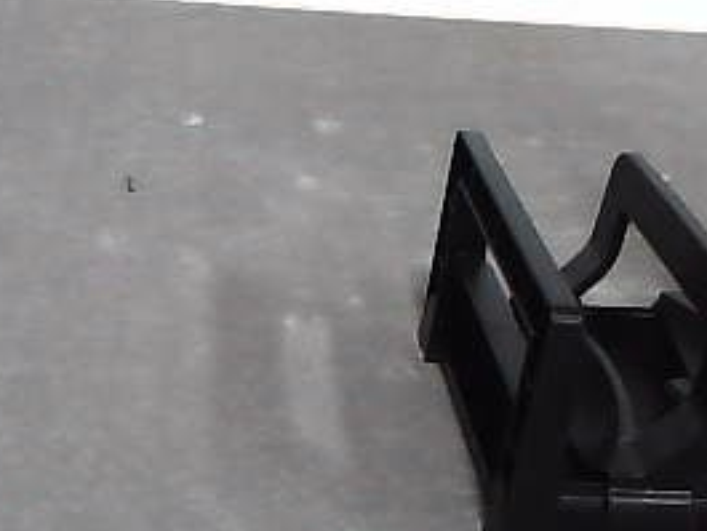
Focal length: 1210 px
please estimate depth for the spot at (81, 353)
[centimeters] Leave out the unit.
38.7
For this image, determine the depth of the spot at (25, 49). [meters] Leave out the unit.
0.648
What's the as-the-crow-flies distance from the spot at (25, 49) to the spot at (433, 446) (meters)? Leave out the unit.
0.383
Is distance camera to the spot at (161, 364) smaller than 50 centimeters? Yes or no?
yes
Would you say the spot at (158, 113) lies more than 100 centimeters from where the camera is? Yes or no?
no
